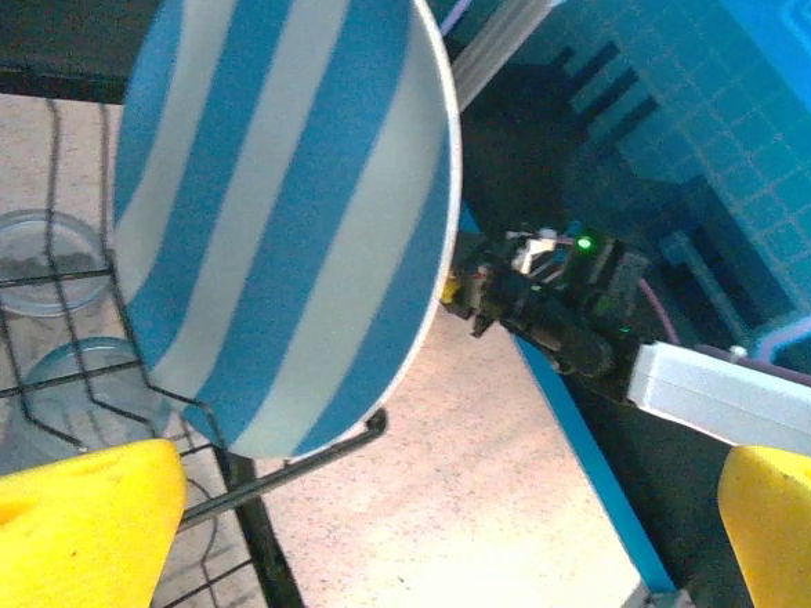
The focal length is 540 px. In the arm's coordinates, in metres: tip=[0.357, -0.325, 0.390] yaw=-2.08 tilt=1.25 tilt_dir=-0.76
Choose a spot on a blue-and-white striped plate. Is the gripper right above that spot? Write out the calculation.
Blue-and-white striped plate: at (290, 194)
Going straight down, the gripper lands: below the image
Offset right in the image ~ -0.024 m
Offset up in the image ~ 0.114 m
Image right, in the arm's axes = (cos(yaw), sin(yaw)) = (cos(-2.08), sin(-2.08)) = (-0.487, -0.873)
Image up, in the arm's axes = (-sin(yaw), cos(yaw)) = (0.873, -0.487)
Move = offset right * image right + offset up * image up = -0.024 * (-0.487, -0.873) + 0.114 * (0.873, -0.487) = (0.111, -0.035) m
Goal = tip + move = (0.357, -0.325) + (0.111, -0.035) = (0.468, -0.360) m
Length of the move = sqrt(0.111**2 + (-0.035)**2) = 0.116 m
Lined up (within 0.02 m)? 0.116 >= 0.02, so no
